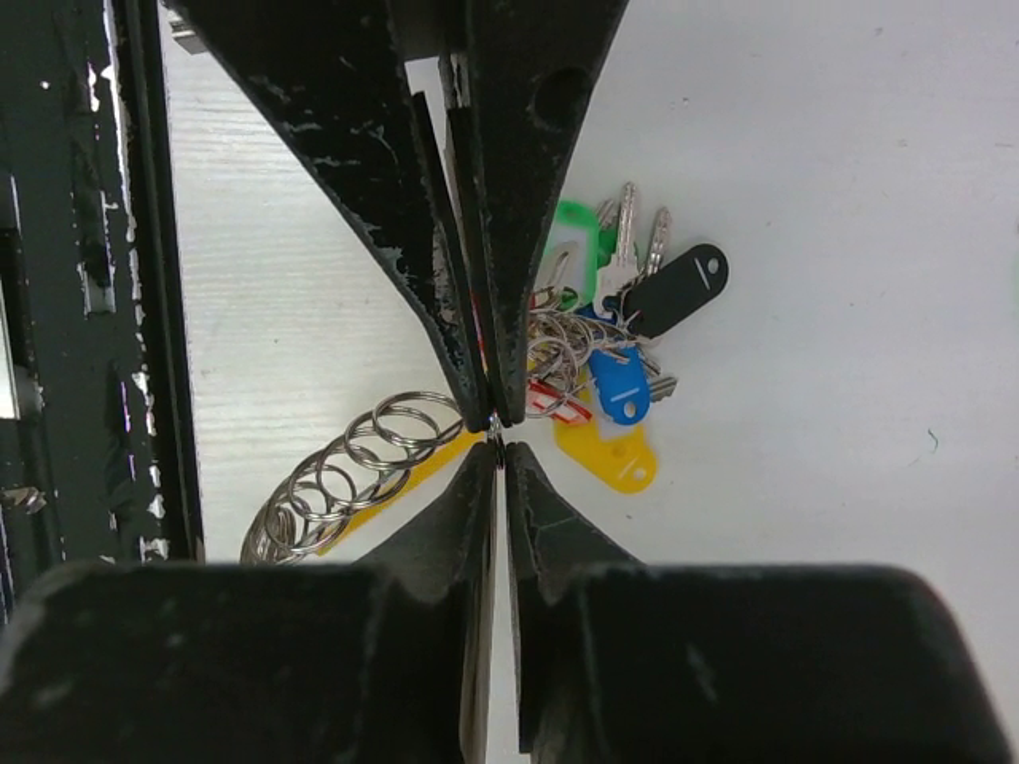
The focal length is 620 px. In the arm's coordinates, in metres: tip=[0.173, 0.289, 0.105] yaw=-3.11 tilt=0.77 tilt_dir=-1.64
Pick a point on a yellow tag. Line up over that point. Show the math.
Yellow tag: at (624, 462)
Going straight down, the gripper lands at: (479, 395)
Gap right in the picture: about 0.059 m
Gap up in the picture: about -0.028 m
Picture right, in the arm's axes = (cos(yaw), sin(yaw)) = (cos(-3.11), sin(-3.11)) = (-1.000, -0.032)
Picture up, in the arm's axes = (-sin(yaw), cos(yaw)) = (0.032, -1.000)
Move = gap right * picture right + gap up * picture up = 0.059 * (-1.000, -0.032) + (-0.028) * (0.032, -1.000) = (-0.060, 0.026) m
Target = tip + move = (0.173, 0.289) + (-0.060, 0.026) = (0.113, 0.315) m
Length of the move = sqrt((-0.060)^2 + 0.026^2) = 0.065 m
Lined up to begin with (within 0.02 m)? 0.065 >= 0.02, so no
